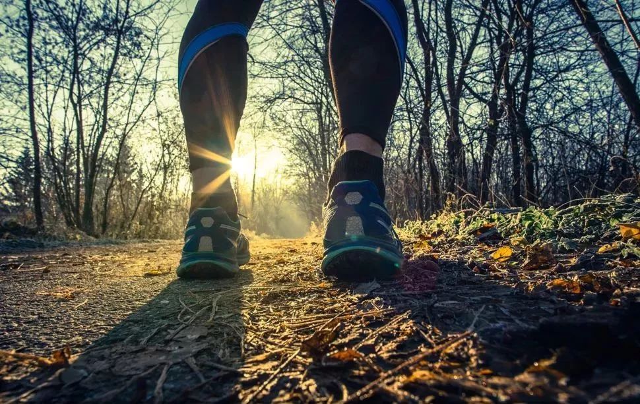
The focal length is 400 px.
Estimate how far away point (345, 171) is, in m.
0.51
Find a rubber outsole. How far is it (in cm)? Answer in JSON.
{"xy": [361, 263], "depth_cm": 44.2}
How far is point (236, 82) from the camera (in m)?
0.59
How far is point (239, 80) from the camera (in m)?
0.59
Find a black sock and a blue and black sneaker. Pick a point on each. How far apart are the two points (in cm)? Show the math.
Black sock: pixel (357, 170), depth ≈ 50.9 cm
Blue and black sneaker: pixel (359, 234), depth ≈ 45.2 cm
Gap across the image ≈ 7.7 cm
Depth gap = 50.9 − 45.2 = 5.7 cm
Total distance = √(gap across the image² + depth gap²) = √(7.7² + 5.7²) = 9.6 cm
